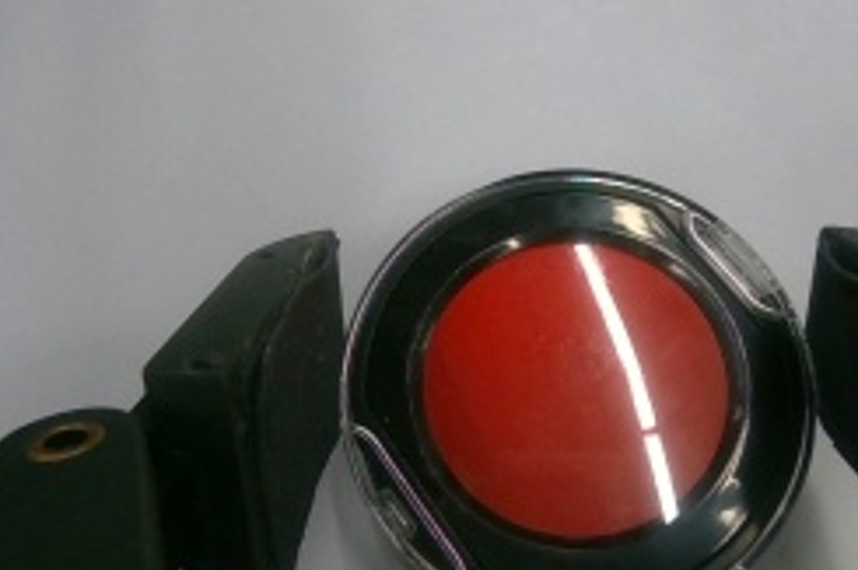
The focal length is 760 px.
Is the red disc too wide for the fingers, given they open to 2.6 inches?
no
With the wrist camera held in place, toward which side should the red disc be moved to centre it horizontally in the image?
left
